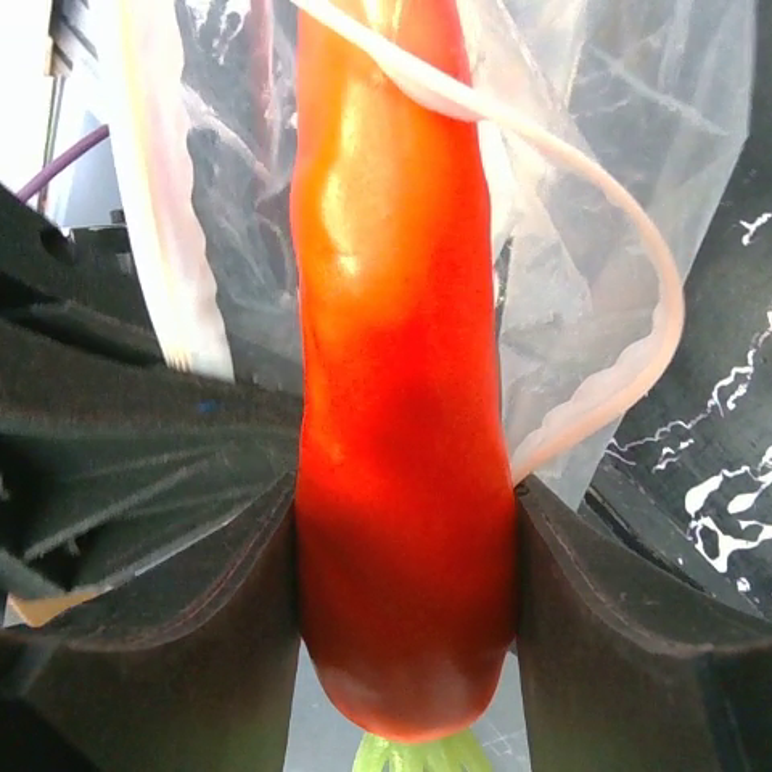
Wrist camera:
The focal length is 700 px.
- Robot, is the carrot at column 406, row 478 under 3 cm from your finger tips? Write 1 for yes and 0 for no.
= 0
